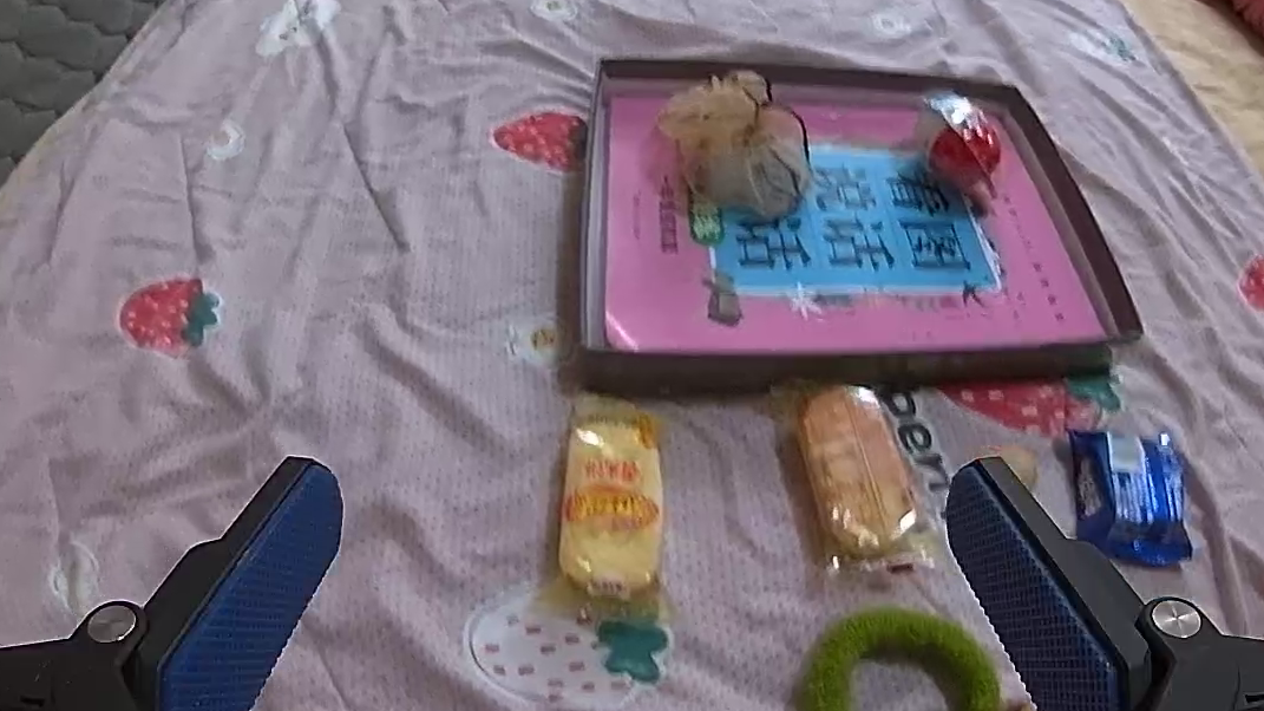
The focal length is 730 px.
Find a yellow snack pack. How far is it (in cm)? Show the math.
Location: (610, 495)
Edge pixels: (558, 509), (665, 509)
Span in pixels = 665 - 558 = 107 px
Physical span ≈ 4.2 cm
Distance from the camera = focal length * physical span / span in pixels = 730 * 4.2 / 107 = 28.7 cm
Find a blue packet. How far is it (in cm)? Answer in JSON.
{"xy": [1127, 495], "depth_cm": 27.0}
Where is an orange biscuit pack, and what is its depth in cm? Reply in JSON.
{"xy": [856, 476], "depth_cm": 28.6}
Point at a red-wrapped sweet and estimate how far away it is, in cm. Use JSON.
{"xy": [961, 144], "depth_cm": 40.4}
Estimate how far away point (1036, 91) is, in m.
0.520
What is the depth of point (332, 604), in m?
0.248
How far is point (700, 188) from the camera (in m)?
0.422
